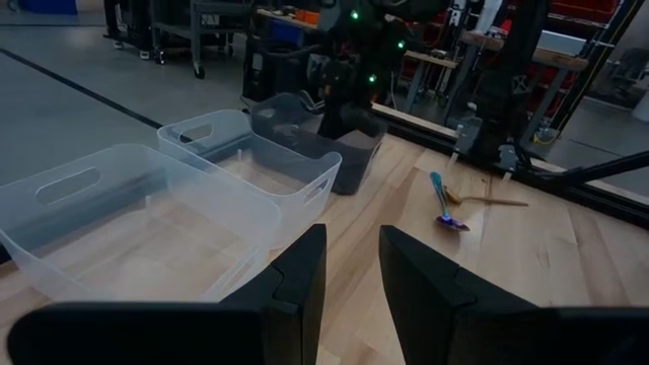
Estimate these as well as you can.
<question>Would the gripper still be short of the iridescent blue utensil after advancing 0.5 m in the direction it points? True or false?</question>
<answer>False.</answer>
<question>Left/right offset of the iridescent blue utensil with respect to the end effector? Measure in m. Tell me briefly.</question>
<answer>Looks like 0.155 m right.</answer>
